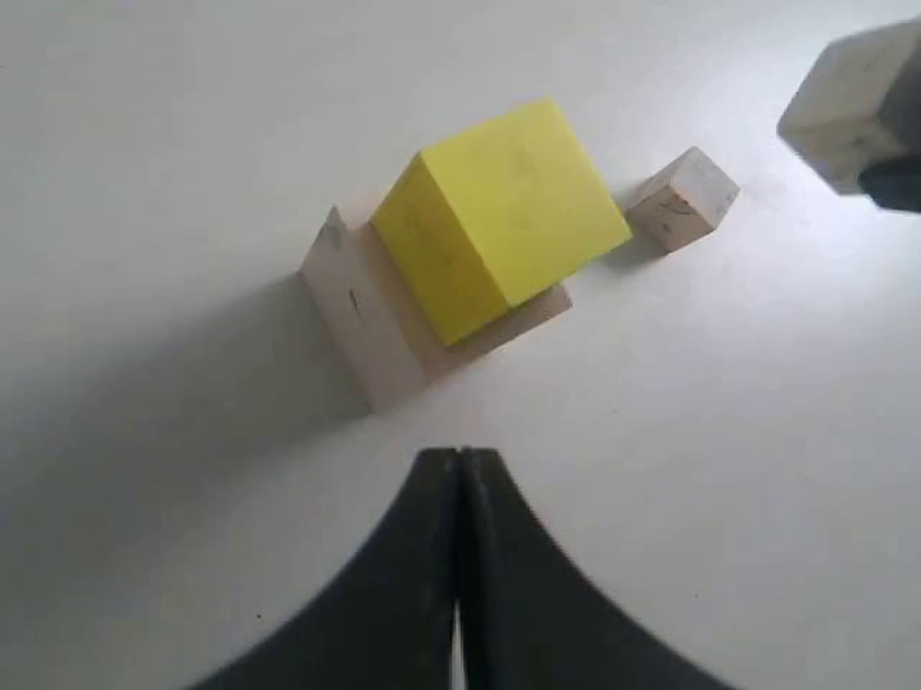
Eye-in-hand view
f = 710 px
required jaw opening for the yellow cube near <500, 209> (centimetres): 8
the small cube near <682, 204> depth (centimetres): 41
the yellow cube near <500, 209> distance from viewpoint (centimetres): 24
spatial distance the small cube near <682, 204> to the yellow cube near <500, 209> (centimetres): 21
